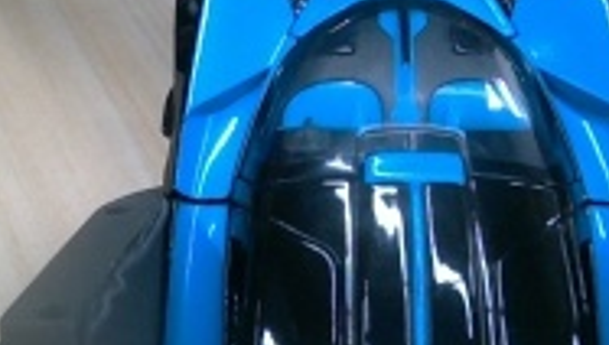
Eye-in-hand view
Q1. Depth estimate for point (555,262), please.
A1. 3in

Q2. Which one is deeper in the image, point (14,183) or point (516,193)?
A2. Point (14,183)

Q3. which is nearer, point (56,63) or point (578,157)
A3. Point (578,157)

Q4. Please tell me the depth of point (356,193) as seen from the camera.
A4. 3in

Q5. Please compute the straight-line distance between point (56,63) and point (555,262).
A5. 6in

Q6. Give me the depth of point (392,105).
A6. 3in

